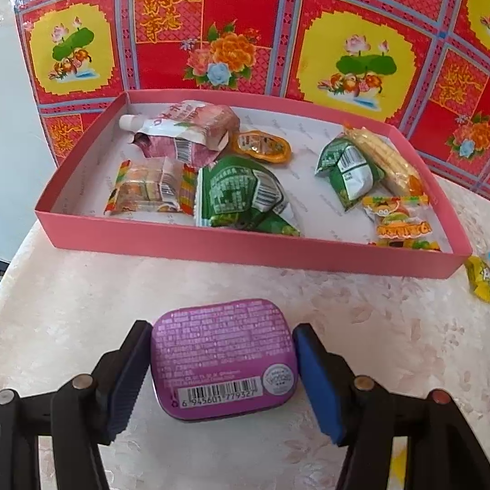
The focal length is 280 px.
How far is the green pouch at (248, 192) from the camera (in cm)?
14.8
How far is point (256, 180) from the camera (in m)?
0.14
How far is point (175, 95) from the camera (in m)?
0.23
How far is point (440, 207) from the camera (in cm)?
17.1
